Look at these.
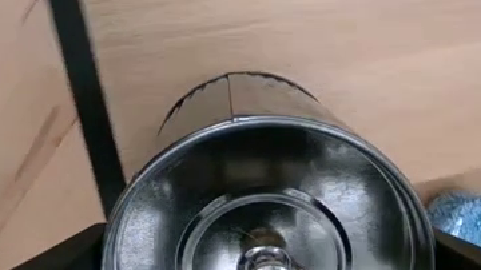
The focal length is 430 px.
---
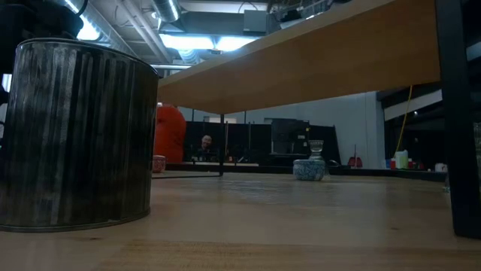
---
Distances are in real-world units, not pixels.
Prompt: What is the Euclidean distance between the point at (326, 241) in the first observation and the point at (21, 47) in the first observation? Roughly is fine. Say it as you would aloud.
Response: twenty-nine centimetres

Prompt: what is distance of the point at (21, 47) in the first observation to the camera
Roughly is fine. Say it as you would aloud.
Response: thirty-one centimetres

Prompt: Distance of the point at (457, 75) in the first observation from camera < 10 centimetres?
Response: nope

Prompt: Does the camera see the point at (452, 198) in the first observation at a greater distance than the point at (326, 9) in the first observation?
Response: yep

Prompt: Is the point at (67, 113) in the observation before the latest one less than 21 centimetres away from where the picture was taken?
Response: nope

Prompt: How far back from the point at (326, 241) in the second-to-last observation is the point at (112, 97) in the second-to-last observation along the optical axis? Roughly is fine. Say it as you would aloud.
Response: eight centimetres

